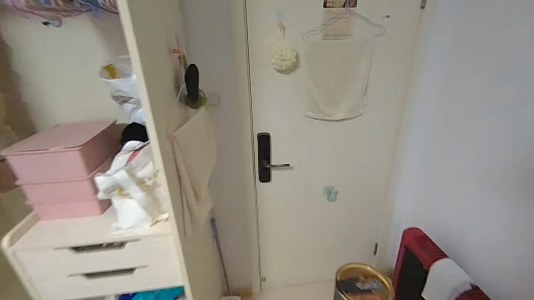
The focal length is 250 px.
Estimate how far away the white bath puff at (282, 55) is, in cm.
115.2
